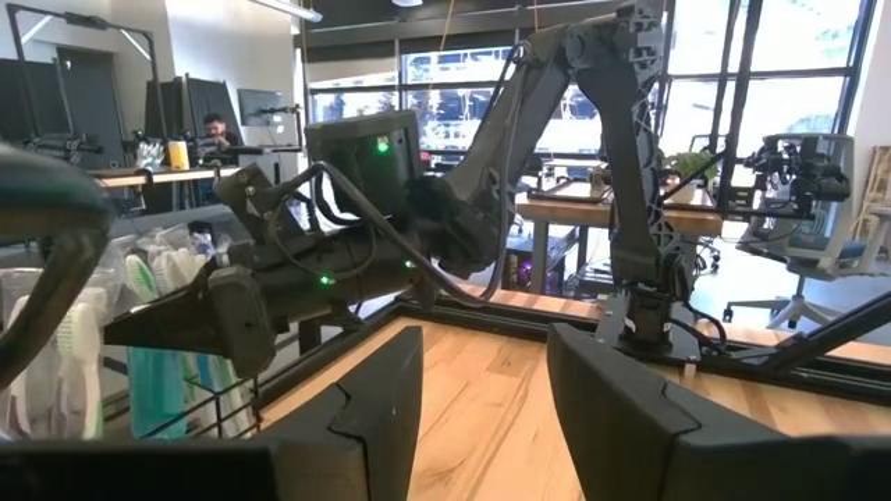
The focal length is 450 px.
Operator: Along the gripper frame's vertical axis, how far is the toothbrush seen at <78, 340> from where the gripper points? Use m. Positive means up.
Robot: -0.076
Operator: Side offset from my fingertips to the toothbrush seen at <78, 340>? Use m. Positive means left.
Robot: 0.219
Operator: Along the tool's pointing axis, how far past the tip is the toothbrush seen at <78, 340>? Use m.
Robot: 0.123
